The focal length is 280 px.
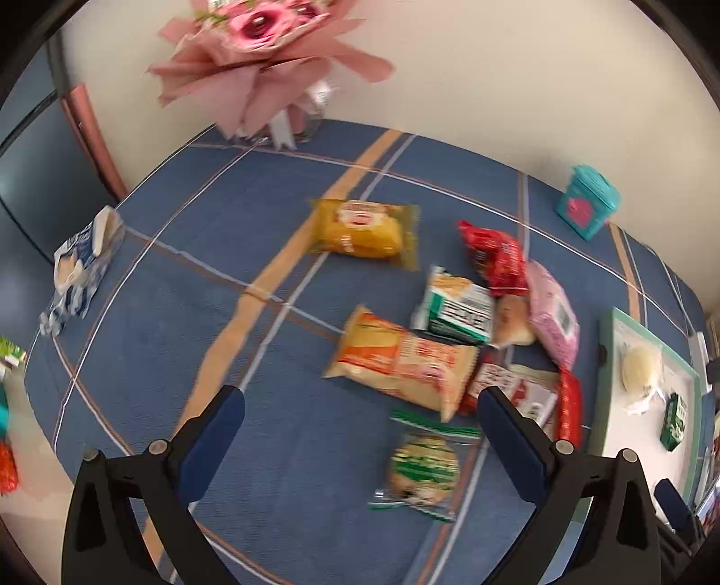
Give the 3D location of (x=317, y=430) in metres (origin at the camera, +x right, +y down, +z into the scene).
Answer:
(-0.031, 0.090, 0.191)

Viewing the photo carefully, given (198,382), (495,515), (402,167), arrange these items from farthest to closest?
(402,167), (198,382), (495,515)

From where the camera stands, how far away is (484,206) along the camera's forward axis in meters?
0.306

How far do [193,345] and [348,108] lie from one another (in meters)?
0.454

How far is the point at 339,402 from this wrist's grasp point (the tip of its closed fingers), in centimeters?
8.1

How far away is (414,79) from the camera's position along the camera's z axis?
0.317 metres

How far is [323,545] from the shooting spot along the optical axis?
0.479 feet

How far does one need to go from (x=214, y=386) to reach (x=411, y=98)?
0.480 metres

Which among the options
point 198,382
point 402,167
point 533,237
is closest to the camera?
point 198,382

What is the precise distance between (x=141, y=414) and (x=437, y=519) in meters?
0.269

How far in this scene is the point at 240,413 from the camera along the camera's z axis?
93 millimetres

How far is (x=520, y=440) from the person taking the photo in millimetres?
68

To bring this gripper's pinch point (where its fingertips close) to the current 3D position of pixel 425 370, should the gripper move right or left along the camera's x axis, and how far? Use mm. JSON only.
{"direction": "right", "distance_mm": 45}

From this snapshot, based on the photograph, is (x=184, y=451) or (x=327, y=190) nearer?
(x=184, y=451)

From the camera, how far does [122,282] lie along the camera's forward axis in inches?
10.00

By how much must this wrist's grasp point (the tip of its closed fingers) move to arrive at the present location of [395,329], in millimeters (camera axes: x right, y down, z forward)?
(27, -20, 70)

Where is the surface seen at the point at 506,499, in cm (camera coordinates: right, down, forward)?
(11.8, 15.3, 15.9)

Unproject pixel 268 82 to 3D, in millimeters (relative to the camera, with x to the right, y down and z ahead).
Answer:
(-112, -281, 243)

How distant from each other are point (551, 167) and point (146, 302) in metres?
0.604

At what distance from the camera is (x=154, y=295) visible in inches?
9.60

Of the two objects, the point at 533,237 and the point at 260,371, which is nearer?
the point at 260,371

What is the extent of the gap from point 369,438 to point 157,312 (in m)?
0.242

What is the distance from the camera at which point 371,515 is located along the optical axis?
0.524 ft

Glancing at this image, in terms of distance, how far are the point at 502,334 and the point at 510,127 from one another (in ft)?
1.132

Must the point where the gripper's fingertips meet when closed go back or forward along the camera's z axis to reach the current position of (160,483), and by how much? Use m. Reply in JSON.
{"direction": "back", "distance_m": 0.084}

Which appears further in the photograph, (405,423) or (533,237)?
(533,237)

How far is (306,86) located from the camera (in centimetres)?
22.5
